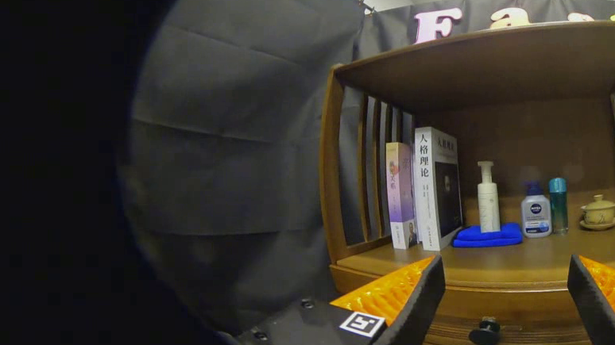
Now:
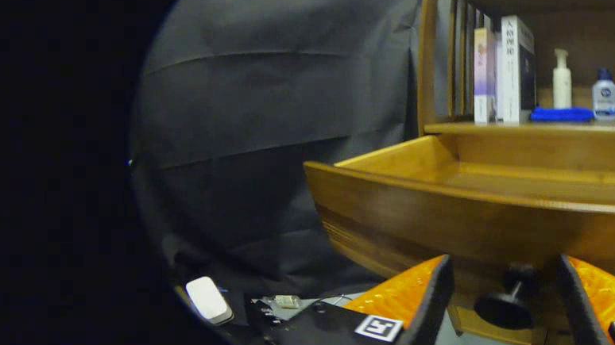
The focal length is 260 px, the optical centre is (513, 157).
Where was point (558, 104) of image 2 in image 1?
[484, 224]
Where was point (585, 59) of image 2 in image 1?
[515, 158]
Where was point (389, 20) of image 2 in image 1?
[315, 103]
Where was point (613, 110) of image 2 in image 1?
[545, 226]
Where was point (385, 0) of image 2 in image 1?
[313, 77]
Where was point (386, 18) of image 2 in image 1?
[312, 99]
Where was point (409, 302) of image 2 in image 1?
on the gripper
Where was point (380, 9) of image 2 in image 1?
[307, 88]
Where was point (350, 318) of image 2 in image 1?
on the gripper
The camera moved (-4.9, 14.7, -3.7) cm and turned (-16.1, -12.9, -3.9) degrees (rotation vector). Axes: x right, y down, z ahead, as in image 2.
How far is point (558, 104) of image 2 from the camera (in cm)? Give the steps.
Same point in image 1: (484, 224)
Lens distortion: too large to triangulate
Estimated depth ≈ 60.3 cm
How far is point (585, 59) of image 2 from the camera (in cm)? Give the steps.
Same point in image 1: (515, 158)
Lens distortion: too large to triangulate
Estimated depth ≈ 65.3 cm
